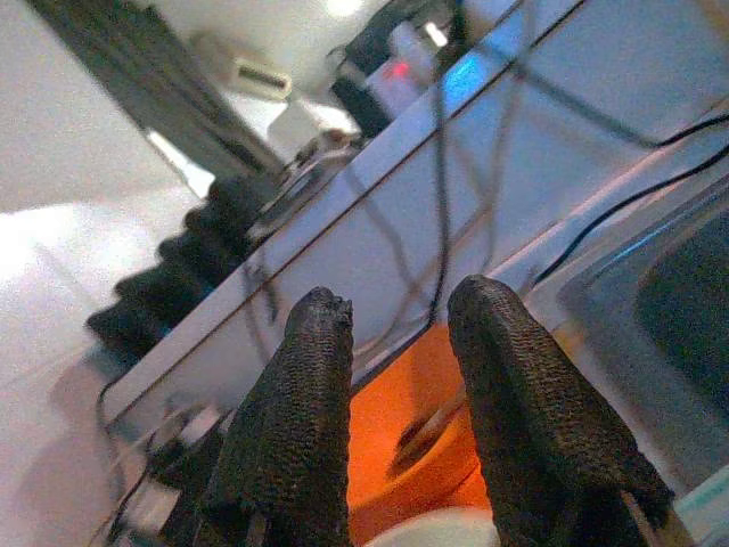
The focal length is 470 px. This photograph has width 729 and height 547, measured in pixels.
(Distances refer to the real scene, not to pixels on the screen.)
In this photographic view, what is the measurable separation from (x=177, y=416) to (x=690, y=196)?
674 millimetres

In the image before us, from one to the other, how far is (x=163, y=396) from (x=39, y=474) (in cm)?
16.7

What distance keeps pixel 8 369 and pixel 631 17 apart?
0.846 m

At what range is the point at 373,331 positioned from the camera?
0.547 meters

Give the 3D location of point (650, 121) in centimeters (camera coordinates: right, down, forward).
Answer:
(26.9, -14.6, 43.3)

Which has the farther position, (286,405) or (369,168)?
(369,168)

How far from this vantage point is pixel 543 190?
1.559 feet

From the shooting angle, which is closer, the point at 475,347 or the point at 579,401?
the point at 579,401

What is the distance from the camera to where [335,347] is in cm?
8.0

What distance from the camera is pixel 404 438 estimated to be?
370 millimetres

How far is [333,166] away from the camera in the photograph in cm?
47.9

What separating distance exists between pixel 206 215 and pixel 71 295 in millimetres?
347

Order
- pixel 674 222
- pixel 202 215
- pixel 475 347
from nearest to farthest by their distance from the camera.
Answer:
pixel 475 347, pixel 674 222, pixel 202 215

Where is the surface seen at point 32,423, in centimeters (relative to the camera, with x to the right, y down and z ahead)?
(-44.7, 19.8, 60.7)

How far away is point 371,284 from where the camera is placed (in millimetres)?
532

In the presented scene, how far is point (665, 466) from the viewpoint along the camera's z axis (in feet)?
0.712

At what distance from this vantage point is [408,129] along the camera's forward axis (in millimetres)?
469

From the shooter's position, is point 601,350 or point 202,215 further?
point 202,215

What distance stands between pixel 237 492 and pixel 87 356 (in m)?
0.800

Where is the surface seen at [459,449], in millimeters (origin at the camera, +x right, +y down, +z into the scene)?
(53, 101, 266)

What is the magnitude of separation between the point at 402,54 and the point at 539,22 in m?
0.136

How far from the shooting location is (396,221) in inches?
19.84

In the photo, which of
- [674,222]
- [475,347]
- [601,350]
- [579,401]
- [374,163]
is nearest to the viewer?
[579,401]
